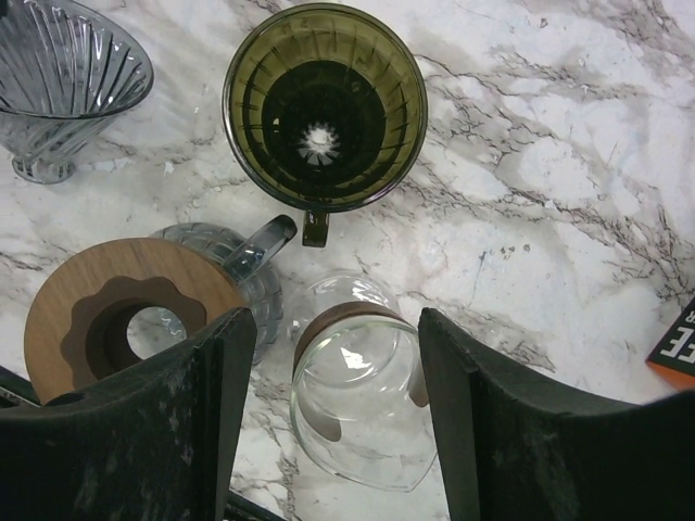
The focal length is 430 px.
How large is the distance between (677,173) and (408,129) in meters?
0.251

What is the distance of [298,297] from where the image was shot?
0.308 meters

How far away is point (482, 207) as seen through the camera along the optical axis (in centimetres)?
31.9

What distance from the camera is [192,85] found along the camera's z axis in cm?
28.7

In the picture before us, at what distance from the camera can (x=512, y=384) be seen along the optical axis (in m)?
0.079

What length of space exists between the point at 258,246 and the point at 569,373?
0.271 metres

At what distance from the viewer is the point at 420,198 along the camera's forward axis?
0.312 m

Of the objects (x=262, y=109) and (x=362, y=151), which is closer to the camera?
(x=262, y=109)

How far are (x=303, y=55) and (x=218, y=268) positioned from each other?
5.17 inches

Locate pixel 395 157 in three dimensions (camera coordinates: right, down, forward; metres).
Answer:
(0.025, -0.058, 0.236)

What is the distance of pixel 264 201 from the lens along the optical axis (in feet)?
0.983

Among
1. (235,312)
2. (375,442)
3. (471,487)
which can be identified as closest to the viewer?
(471,487)

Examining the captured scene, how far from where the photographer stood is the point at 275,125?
0.872ft

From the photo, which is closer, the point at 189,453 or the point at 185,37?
the point at 189,453

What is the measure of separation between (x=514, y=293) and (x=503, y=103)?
0.143 metres

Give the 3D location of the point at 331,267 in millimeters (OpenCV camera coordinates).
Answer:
(-14, 3, 309)

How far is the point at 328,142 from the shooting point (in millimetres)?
301

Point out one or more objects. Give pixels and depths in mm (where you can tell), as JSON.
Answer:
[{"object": "brown ring", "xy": [54, 308]}, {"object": "grey glass mug", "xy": [255, 254]}, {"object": "white marble-patterned worktop", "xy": [565, 163], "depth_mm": 323}]
